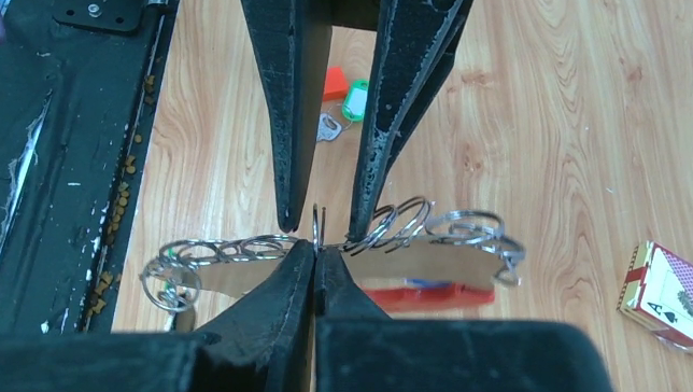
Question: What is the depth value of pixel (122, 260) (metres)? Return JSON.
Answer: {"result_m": 0.339}

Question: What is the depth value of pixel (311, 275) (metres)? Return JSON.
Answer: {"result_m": 0.116}

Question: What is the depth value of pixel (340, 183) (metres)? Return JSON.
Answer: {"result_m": 0.384}

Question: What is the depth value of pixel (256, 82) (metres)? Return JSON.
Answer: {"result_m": 0.401}

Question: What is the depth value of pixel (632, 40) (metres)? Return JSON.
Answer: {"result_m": 0.505}

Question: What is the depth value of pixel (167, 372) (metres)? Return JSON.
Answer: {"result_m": 0.032}

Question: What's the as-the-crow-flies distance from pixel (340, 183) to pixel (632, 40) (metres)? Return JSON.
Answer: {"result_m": 0.373}

